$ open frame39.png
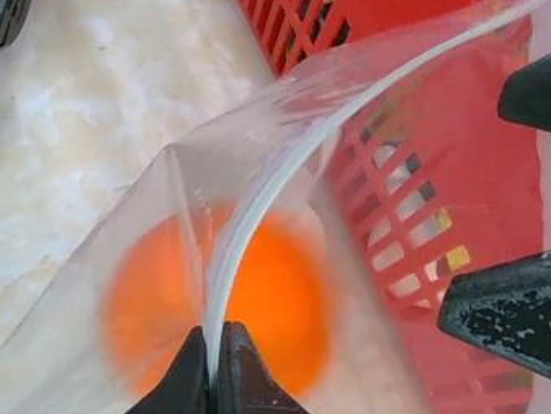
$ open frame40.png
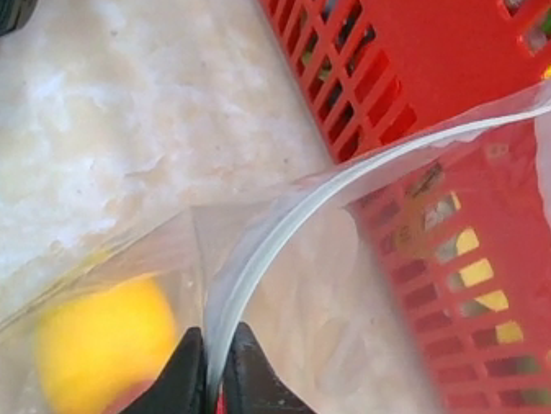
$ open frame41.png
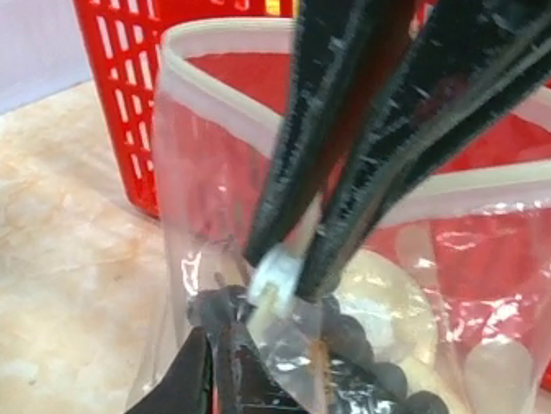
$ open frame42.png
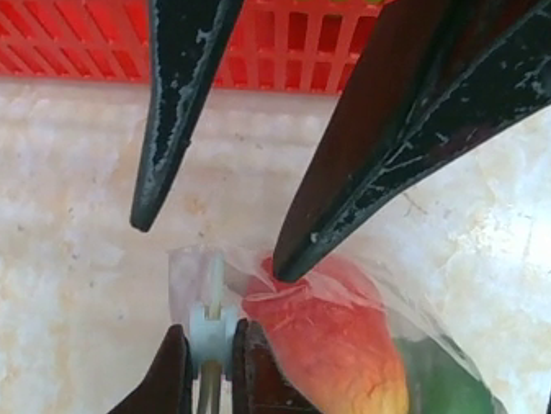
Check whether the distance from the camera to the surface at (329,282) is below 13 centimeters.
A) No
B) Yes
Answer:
A
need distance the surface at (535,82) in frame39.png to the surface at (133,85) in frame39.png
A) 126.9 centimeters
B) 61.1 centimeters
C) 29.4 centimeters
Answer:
C
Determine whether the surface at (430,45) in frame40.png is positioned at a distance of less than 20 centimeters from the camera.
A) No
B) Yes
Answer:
A
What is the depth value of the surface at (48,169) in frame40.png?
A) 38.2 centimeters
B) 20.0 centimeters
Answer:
A
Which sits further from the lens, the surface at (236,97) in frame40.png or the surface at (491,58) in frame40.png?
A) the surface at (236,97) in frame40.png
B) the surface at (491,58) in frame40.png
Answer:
A
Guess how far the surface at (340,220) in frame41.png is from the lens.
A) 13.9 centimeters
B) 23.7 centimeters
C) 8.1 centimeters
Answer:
A
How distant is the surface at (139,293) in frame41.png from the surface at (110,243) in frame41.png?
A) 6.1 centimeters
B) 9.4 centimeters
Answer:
A
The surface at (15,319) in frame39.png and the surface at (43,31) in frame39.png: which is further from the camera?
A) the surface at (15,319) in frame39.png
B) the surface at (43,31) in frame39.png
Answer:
B
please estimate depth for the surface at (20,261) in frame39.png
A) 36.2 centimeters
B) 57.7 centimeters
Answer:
A
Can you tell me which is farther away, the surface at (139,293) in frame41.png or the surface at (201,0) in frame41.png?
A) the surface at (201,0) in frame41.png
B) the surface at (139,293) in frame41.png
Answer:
B
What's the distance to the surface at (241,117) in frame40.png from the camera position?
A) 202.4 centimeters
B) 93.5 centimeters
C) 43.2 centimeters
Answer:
C
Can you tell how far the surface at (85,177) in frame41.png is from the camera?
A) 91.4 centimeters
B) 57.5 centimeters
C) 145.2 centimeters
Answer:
B
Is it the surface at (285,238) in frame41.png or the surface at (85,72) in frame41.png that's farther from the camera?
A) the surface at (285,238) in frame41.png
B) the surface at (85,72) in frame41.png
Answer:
B
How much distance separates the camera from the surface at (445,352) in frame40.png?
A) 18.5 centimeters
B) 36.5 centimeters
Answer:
B
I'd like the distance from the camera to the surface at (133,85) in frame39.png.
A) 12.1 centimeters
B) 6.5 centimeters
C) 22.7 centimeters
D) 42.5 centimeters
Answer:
D
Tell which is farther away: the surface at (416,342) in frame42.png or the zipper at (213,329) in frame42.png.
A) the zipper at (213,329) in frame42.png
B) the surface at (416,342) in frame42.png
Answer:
B
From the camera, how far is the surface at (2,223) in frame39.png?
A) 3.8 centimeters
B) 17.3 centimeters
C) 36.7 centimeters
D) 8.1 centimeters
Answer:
C
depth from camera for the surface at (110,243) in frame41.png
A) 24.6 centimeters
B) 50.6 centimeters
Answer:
B
